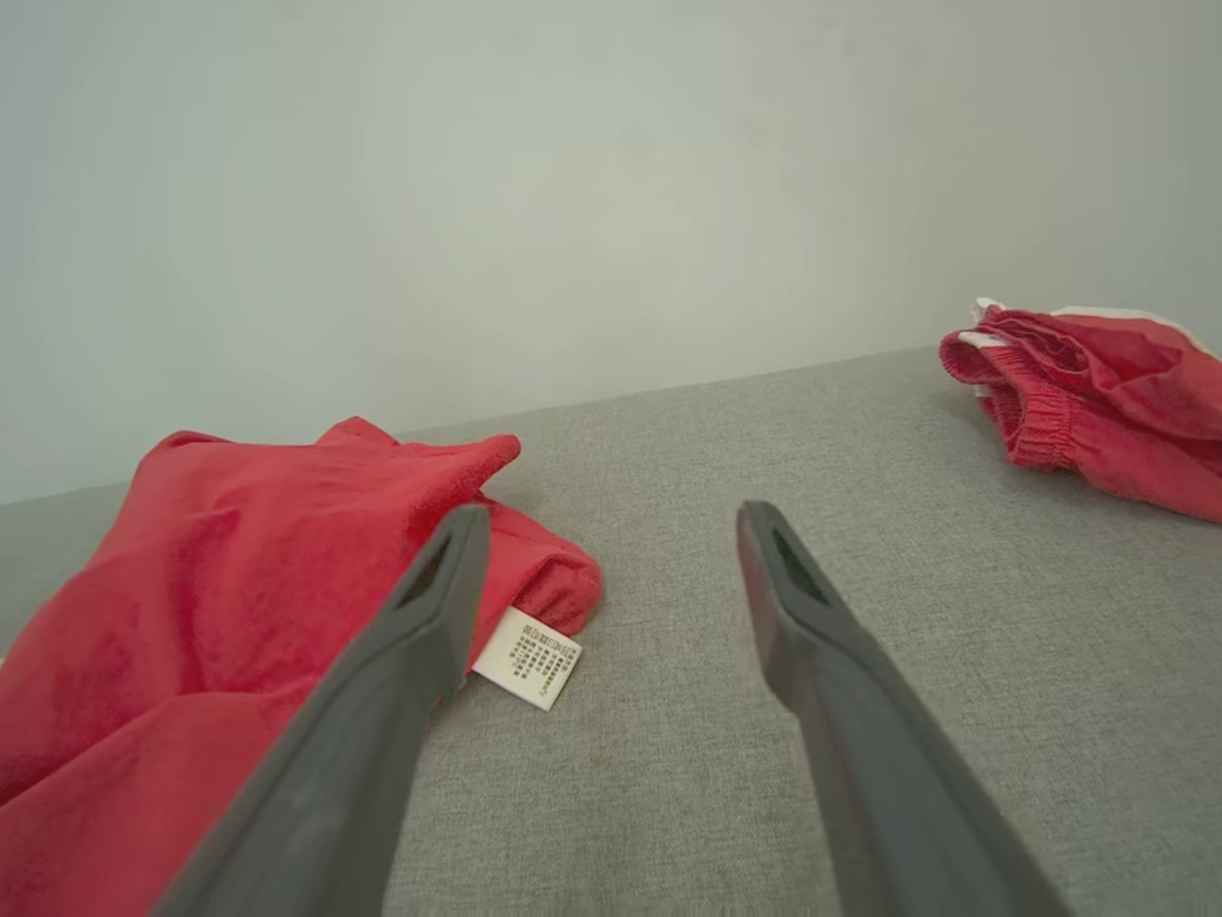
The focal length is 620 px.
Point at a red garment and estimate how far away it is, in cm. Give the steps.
Position in the image: (1118, 405)
Opposite edges: (1153, 503), (1200, 348)
Span in the image = sqrt((1200 - 1153)^2 + (503 - 348)^2) = 162 px
Real span: about 6.3 cm
Distance from the camera = focal length * real span / span in the image = 620 * 6.3 / 162 = 24.1 cm
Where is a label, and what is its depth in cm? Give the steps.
Position in the image: (528, 657)
Opposite edges: (491, 638), (566, 680)
Span in the image = sqrt((566 - 491)^2 + (680 - 638)^2) = 86 px
Real span: about 3.1 cm
Distance from the camera = focal length * real span / span in the image = 620 * 3.1 / 86 = 22.3 cm
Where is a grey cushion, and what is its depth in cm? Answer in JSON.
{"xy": [1174, 670], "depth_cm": 19.7}
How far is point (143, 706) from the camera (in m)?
0.18
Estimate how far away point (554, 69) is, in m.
0.51
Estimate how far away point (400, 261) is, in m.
0.59
